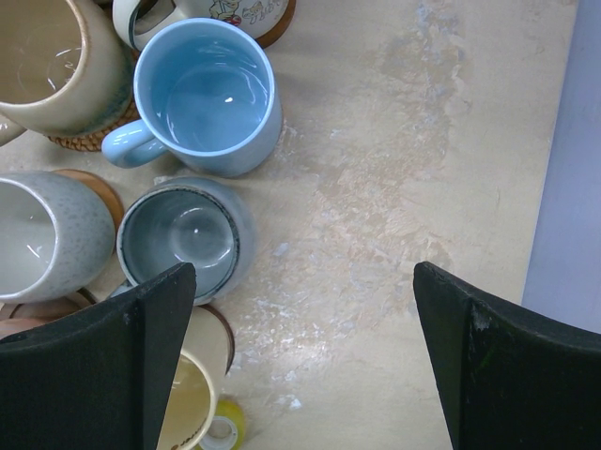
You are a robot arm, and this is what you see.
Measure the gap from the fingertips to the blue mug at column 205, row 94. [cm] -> 22.9
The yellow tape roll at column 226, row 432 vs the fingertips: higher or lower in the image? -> Lower.
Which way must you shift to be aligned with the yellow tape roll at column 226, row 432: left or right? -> left
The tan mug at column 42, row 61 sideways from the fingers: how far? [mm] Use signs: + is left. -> 202
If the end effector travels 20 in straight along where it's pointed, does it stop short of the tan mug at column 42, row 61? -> No.
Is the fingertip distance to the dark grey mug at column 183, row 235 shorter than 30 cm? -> Yes.
